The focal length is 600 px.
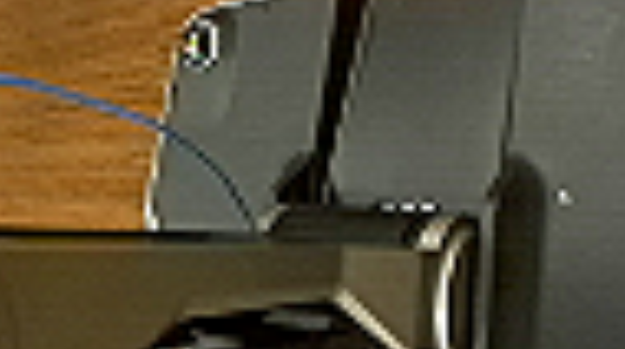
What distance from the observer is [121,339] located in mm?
220

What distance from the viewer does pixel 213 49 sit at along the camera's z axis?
0.688 metres

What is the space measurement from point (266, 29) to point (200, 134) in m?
0.138

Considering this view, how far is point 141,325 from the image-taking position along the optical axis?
0.227 meters

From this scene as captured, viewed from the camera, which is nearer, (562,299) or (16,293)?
(16,293)

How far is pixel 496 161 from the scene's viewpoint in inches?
19.77

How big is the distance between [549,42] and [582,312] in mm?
215

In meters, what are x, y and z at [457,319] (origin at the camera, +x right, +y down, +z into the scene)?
(0.100, 0.100, 0.398)

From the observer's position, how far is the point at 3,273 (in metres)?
0.188

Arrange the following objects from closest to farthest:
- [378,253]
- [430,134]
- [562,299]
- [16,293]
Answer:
[16,293] < [378,253] < [562,299] < [430,134]

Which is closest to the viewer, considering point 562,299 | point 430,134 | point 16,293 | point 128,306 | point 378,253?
point 16,293

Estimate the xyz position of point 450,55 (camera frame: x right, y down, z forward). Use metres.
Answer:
(0.132, -0.113, 0.567)

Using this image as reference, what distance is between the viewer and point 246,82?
66.0cm

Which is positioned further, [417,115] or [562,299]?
[417,115]

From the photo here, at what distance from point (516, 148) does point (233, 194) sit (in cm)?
26.9

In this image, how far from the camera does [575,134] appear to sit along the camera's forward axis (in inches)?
17.46

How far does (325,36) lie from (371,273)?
0.322m

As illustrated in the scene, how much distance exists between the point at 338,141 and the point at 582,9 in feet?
0.837

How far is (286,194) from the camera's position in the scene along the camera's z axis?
58.7cm

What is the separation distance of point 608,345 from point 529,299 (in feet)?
0.205

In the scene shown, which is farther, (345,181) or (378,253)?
(345,181)

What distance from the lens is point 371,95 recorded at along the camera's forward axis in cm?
60.7

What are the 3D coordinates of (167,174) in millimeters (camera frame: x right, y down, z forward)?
(-165, 1, 704)
